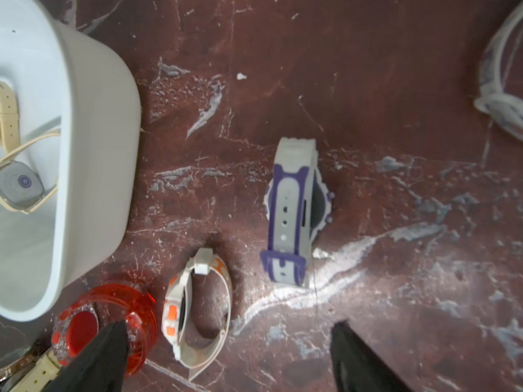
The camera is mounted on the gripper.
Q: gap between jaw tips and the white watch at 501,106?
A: 127 mm.
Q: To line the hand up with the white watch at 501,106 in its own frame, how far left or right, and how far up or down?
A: 101 mm right / 66 mm up.
